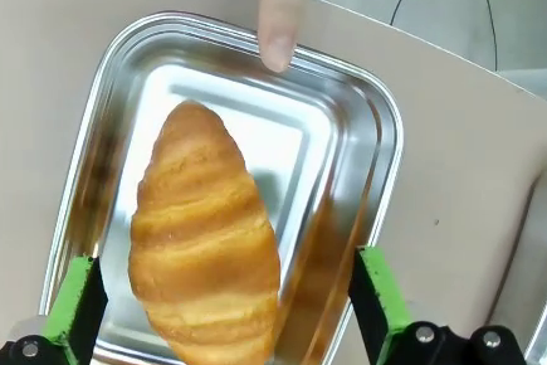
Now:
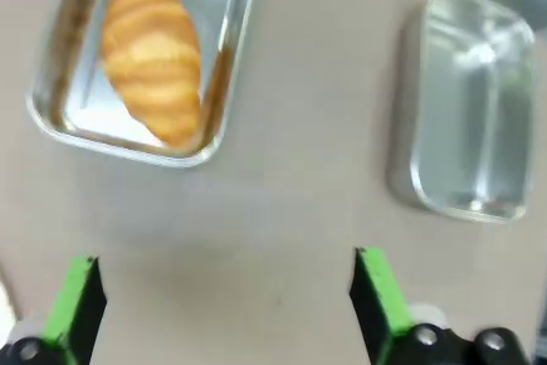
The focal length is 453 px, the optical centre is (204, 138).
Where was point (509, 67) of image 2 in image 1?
out of view
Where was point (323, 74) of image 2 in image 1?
[432, 264]
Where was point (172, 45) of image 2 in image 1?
[245, 302]
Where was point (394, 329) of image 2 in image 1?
on the gripper
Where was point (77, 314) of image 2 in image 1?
on the gripper
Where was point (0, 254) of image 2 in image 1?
out of view
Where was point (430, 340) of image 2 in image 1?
on the gripper
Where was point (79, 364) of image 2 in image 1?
on the gripper
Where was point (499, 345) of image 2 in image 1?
on the gripper
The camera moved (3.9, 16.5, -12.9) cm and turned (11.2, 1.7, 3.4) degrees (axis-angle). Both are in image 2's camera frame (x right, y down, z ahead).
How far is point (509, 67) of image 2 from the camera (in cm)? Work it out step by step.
Same point in image 1: out of view, so can't triangulate
Estimated depth ≈ 35.3 cm
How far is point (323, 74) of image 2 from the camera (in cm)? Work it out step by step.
Same point in image 1: (432, 264)
Lens distortion: too large to triangulate
Estimated depth ≈ 35.6 cm
